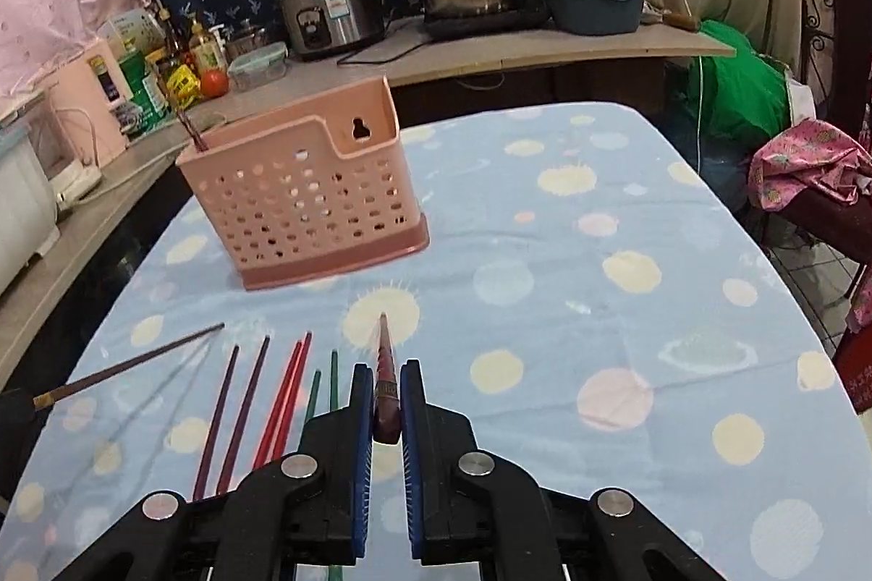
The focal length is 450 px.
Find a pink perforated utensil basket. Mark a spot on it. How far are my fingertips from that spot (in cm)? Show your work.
Where the fingertips would meet: pixel (391, 391), depth ≈ 12.9 cm
Pink perforated utensil basket: pixel (302, 187), depth ≈ 35.5 cm
Forward = object depth - fingertip depth = 35.5 - 12.9 = 22.6 cm
Right of the fingertips ≈ -7.0 cm
Down from the fingertips ≈ -10.1 cm
Straight-line distance = √(forward² + right² + down²) = √(22.6² + (-7.0)² + (-10.1)²) = 25.7 cm
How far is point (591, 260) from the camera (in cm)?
33.0
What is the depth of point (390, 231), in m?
0.390
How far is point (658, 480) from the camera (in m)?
0.192
